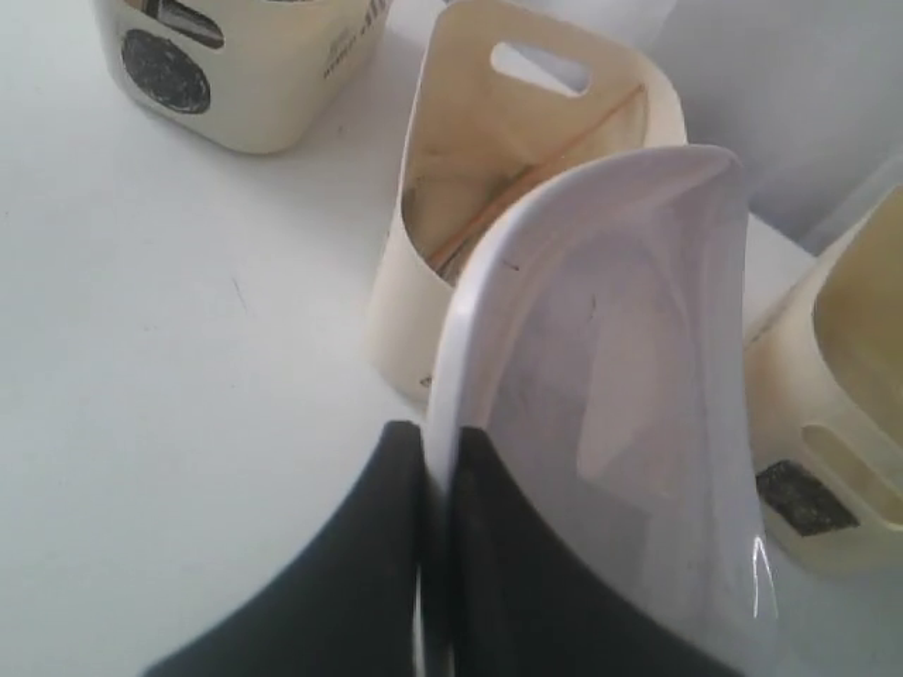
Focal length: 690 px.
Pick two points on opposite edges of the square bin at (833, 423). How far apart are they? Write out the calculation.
Real size ≈ 21.6 cm
Edge pixels: (823, 251), (823, 571)
Apparent size = 571 - 251 = 320 px
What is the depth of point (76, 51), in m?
0.571
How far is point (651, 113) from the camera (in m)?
0.494
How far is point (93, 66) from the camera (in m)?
0.566
